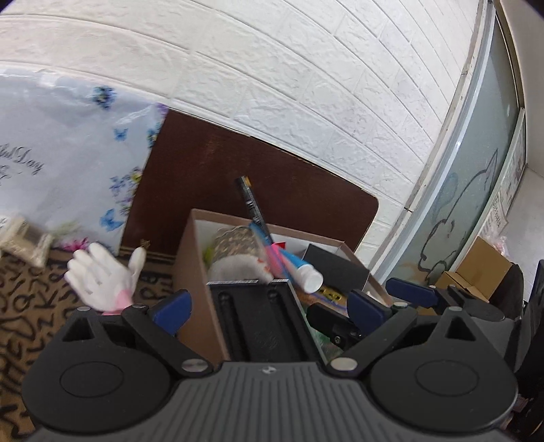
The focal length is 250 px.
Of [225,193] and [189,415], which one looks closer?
[189,415]

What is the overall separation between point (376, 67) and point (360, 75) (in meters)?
0.05

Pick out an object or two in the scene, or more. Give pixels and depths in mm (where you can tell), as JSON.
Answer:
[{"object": "white glove", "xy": [101, 275], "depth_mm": 279}, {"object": "pink cap", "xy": [275, 260], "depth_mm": 286}, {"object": "floral plastic bag", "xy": [67, 170], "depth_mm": 251}, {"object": "black tray-like box", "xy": [259, 323], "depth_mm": 218}, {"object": "patterned cloth", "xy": [33, 313]}, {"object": "black case", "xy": [335, 265], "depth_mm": 374}]

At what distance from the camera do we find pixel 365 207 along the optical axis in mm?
521

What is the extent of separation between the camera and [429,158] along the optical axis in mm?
622

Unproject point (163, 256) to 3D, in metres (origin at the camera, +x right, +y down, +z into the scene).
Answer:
(-0.168, 0.043, 0.382)

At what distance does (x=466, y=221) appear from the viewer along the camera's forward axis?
39.92 inches

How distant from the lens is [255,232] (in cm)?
31.0

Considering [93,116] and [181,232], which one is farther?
[181,232]

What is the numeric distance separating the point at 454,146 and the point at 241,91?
0.68m

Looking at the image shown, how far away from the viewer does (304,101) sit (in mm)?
387

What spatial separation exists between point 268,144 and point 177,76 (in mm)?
169

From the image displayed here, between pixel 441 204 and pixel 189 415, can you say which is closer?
pixel 189 415

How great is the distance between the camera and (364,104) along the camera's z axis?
1.438 ft

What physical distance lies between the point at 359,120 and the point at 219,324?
45.8 cm

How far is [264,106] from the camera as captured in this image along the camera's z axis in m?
0.36

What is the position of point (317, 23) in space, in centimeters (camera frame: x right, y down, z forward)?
(8.2, -34.4, 31.2)

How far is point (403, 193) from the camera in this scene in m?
0.65
